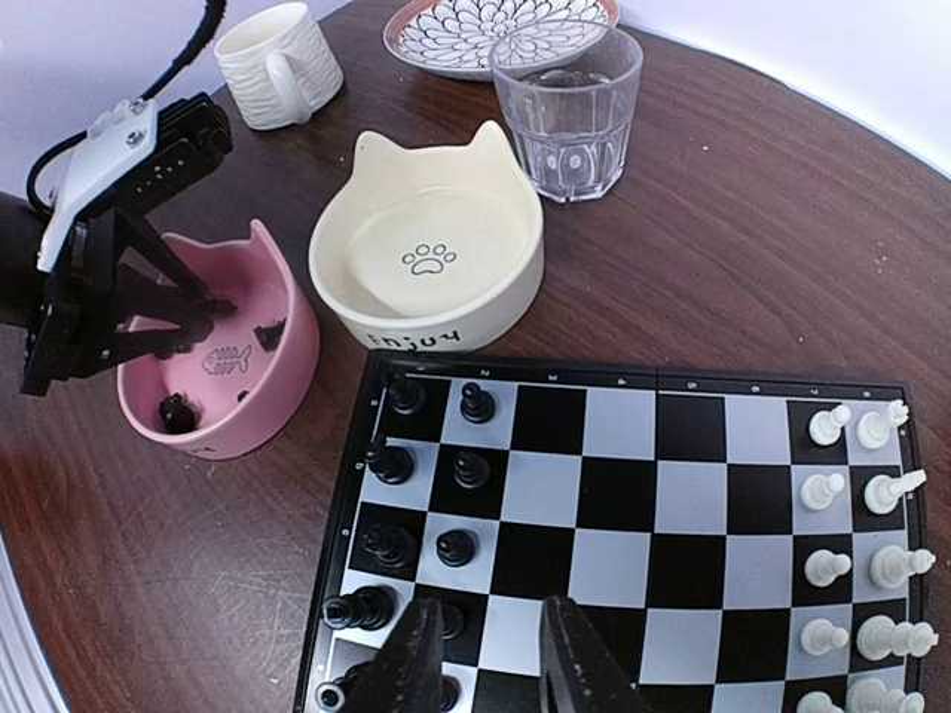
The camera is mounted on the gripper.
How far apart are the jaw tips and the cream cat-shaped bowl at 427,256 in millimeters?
223 mm.
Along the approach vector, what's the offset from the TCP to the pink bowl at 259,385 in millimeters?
Something like 133 mm.
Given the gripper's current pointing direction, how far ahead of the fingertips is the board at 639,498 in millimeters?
95 mm ahead.
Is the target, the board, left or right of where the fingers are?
Looks like right.
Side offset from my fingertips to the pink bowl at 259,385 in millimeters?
About 107 mm to the left.
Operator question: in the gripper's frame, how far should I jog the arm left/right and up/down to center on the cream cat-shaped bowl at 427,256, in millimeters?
Move 34 mm to the left and 24 mm up.
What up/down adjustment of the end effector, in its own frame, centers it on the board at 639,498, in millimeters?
The up/down move of the end effector in its own frame that lines it up with the board at 639,498 is 48 mm down.
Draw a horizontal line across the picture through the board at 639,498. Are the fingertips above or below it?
In the picture, the fingertips are below the board at 639,498.
